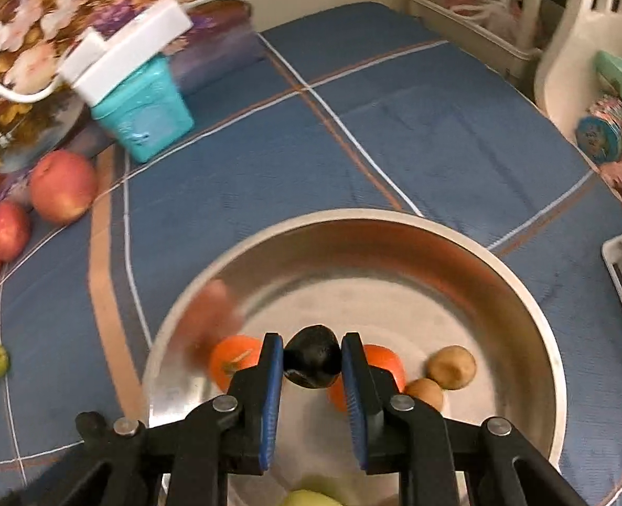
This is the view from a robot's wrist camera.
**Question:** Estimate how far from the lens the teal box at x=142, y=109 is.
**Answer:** It's roughly 0.236 metres from the lens.

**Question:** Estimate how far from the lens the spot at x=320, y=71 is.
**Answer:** It's roughly 0.289 metres from the lens.

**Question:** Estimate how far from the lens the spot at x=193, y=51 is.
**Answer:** It's roughly 0.280 metres from the lens.

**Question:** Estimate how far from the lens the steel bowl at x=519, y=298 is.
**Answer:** It's roughly 0.140 metres from the lens.

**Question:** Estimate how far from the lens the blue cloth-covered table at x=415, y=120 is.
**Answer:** It's roughly 0.241 metres from the lens.

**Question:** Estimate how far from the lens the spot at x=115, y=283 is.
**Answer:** It's roughly 0.219 metres from the lens.

